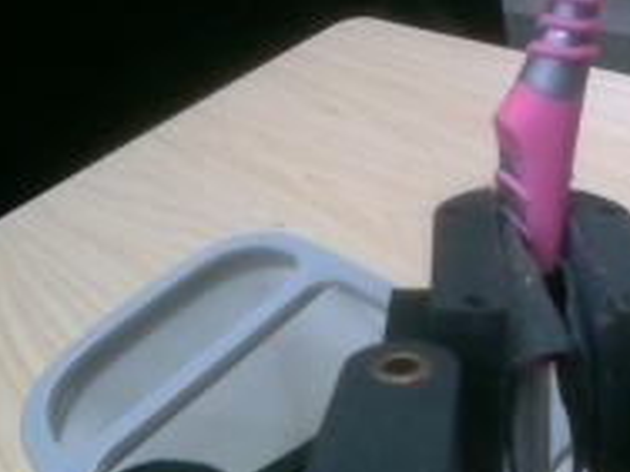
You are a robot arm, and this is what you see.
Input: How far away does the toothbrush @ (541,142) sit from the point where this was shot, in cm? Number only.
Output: 8.7
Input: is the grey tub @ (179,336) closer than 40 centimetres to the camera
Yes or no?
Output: Yes
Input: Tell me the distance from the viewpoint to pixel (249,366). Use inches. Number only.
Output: 7.2
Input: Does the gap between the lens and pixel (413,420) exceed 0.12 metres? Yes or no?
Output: No
